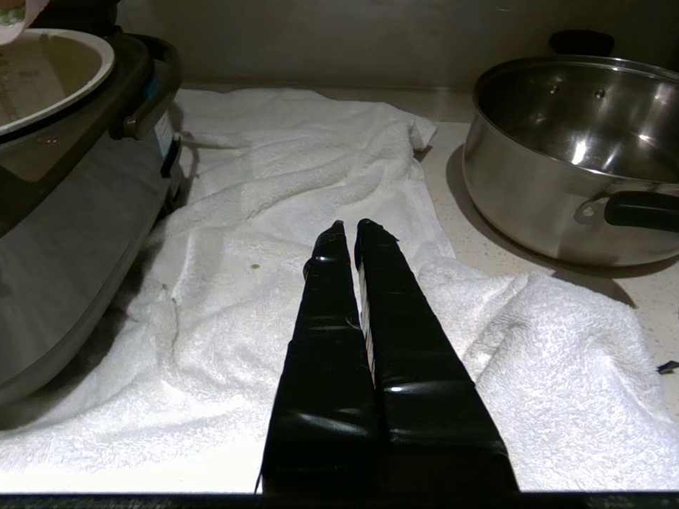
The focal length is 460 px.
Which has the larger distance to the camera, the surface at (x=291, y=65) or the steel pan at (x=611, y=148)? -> The surface at (x=291, y=65) is deeper.
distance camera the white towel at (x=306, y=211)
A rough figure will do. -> Maybe 44cm.
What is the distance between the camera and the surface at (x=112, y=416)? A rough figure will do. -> Around 29cm.
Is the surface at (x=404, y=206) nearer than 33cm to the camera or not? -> Nope.
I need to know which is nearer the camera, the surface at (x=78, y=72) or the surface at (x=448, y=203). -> I'd say the surface at (x=78, y=72).
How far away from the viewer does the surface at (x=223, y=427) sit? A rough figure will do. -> Depth: 29cm.
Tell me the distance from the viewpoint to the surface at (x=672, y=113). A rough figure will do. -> Roughly 46cm from the viewpoint.
